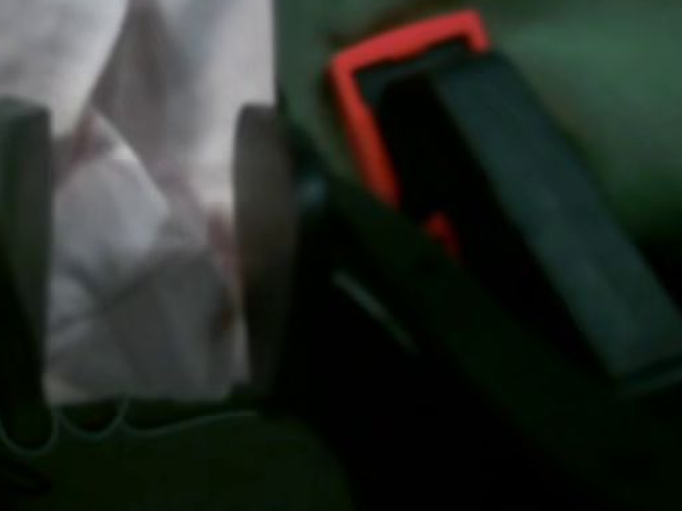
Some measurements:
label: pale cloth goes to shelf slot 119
Which has the larger depth value, pixel 558,166 or pixel 645,55? Pixel 645,55
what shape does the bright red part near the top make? an angular, bent bracket
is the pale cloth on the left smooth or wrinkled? wrinkled
How far does the camera sit from pixel 94,58? Use cm. A rough figure will do. 11 centimeters
Please estimate how far the spot at 420,121 lies from pixel 200,24. Use cm. A rough figure will do. 4 centimeters
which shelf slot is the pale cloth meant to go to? the pale cloth goes to shelf slot 119.
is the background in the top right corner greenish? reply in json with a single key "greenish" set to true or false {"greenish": true}
